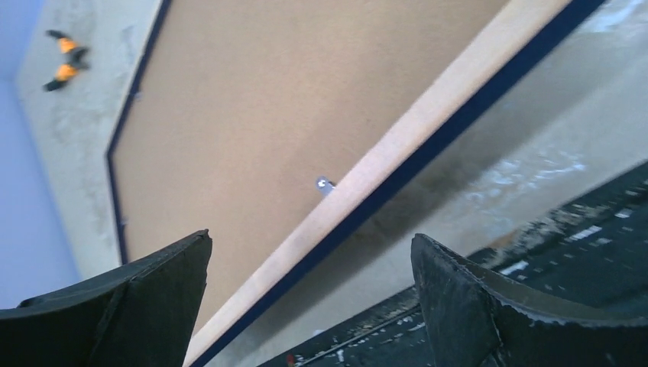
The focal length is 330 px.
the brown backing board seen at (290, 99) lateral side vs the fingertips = left
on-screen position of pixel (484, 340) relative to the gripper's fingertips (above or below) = below
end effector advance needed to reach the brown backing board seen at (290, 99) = 15.8 centimetres
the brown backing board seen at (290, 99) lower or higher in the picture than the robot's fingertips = higher
